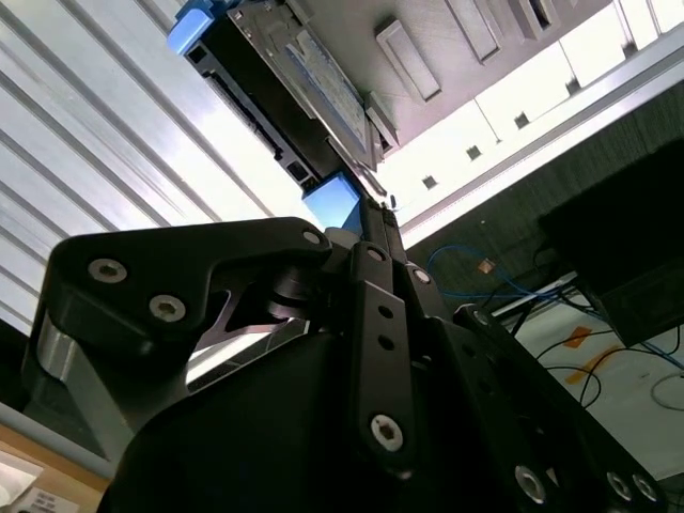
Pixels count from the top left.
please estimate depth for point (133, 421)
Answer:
Roughly 65 millimeters
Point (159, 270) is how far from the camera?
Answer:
Roughly 80 millimeters
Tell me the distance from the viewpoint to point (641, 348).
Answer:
Roughly 1349 millimeters
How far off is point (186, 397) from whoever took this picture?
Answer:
Roughly 72 millimeters
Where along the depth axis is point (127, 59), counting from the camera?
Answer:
Roughly 290 millimeters
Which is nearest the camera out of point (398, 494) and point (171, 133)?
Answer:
Point (398, 494)
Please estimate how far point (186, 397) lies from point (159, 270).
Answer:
Roughly 24 millimeters
